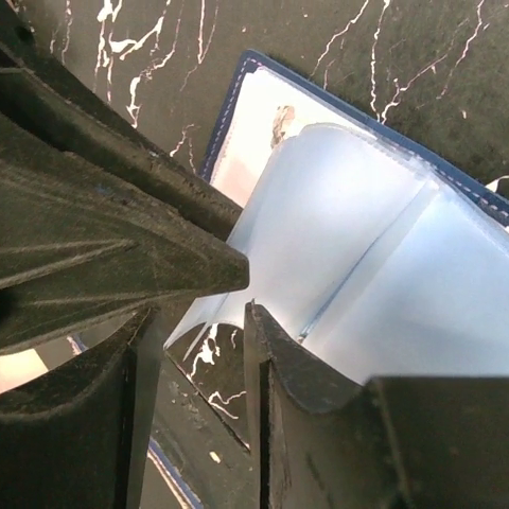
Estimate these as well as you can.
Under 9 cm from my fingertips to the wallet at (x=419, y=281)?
Yes

